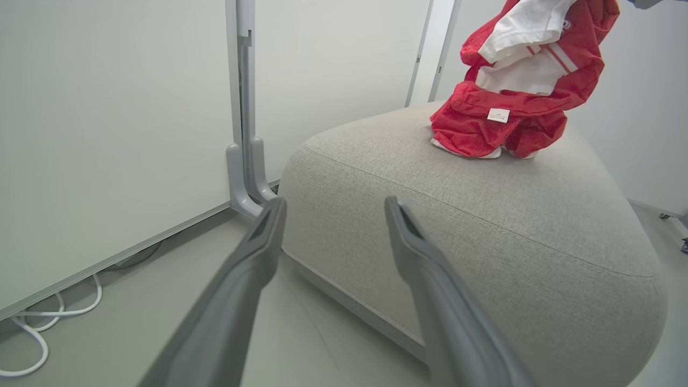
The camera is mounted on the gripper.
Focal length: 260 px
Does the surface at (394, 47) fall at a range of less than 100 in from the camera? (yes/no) Yes.
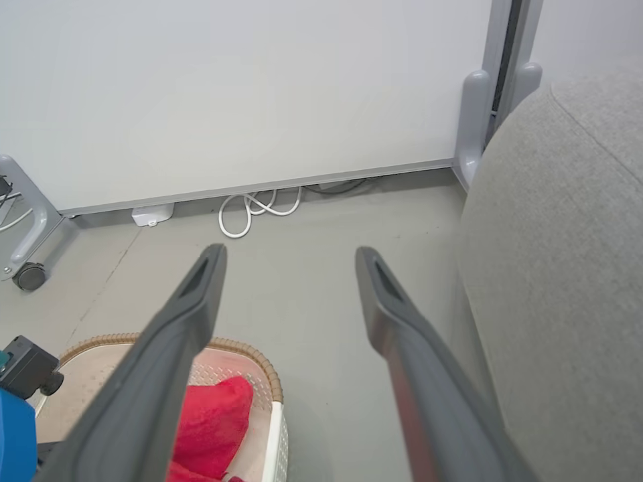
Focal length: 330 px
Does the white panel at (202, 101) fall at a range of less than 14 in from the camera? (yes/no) No.
